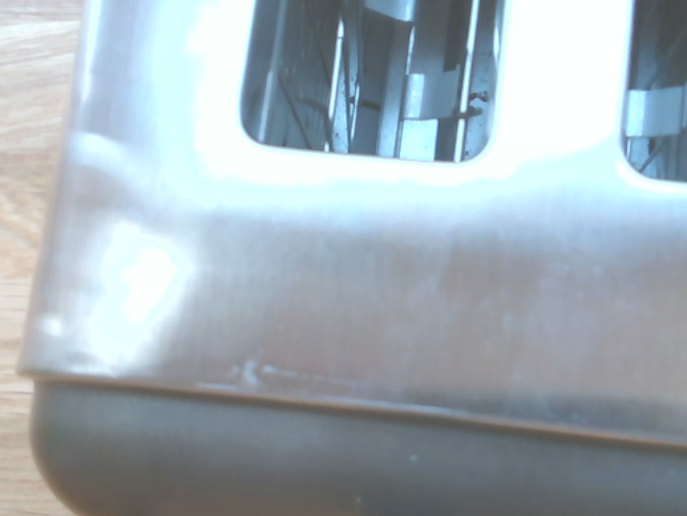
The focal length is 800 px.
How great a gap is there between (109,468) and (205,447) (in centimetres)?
1.6

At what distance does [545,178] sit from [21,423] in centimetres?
24.3

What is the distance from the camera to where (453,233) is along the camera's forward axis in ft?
0.374

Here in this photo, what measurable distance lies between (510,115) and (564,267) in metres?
0.023

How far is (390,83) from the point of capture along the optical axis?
10.58 inches

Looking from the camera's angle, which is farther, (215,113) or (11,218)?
(11,218)

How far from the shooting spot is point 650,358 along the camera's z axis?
11.0 centimetres

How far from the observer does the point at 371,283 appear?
0.114 metres

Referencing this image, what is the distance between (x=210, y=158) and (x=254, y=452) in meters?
0.043

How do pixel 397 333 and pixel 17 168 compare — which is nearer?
pixel 397 333

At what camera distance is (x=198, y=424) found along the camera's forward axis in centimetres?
11.7

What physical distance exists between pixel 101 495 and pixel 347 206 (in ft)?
0.190

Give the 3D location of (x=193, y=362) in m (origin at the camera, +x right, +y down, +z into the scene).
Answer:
(-0.021, 0.015, 0.115)

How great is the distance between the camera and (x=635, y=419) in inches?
4.28

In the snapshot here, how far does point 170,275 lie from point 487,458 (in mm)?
52

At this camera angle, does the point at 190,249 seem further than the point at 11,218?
No

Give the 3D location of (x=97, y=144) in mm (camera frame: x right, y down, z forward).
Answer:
(-37, -17, 124)

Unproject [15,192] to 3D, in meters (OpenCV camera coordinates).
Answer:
(-0.124, -0.025, 0.312)

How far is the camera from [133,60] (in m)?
0.125

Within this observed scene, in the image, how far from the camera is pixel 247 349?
0.374 feet

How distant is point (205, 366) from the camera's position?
4.51 inches
